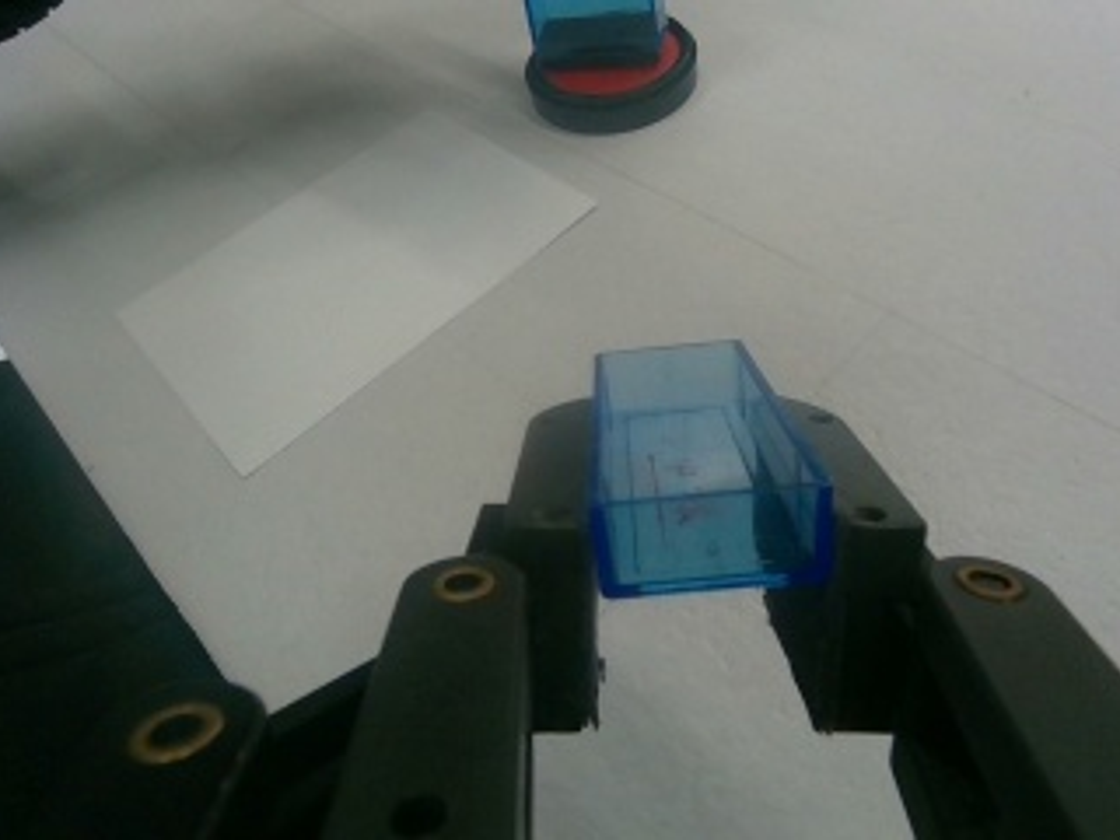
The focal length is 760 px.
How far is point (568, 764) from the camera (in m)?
0.169
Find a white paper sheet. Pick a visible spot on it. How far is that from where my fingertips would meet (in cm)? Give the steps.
Where the fingertips would meet: at (671, 463), depth ≈ 11.2 cm
White paper sheet: at (309, 302), depth ≈ 26.3 cm
Forward = object depth - fingertip depth = 26.3 - 11.2 = 15.1 cm
Right of the fingertips ≈ -11.3 cm
Down from the fingertips ≈ -4.7 cm
Total distance = √(forward² + right² + down²) = √(15.1² + (-11.3)² + (-4.7)²) = 19.4 cm
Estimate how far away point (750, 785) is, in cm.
16.1
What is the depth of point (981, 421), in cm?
20.2
